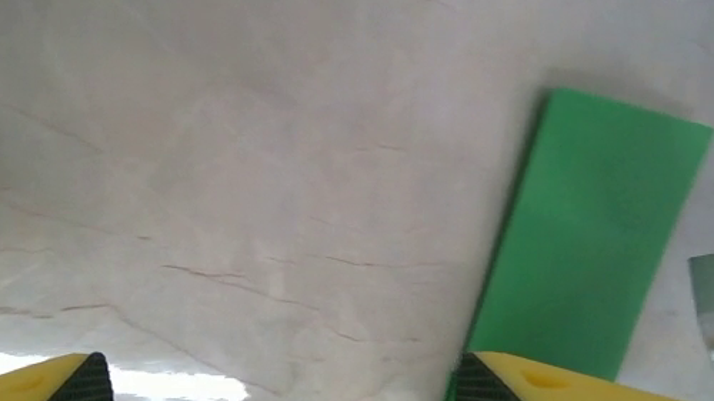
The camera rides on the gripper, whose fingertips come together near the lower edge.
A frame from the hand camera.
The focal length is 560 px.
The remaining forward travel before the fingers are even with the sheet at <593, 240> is 10.3 cm.
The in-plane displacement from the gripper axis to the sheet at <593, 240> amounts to 11.5 cm to the right and 4.0 cm down.
